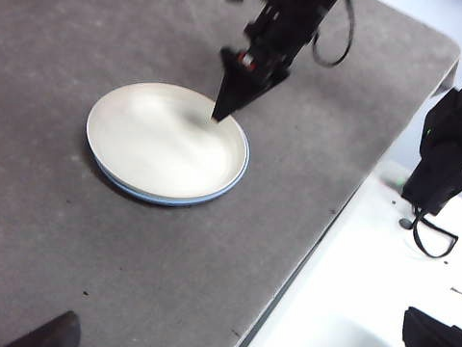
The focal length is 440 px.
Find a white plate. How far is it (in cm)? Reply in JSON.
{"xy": [164, 140], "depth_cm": 59.0}
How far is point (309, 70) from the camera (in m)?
0.774
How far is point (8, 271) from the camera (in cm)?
44.6
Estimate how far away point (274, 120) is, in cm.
67.6
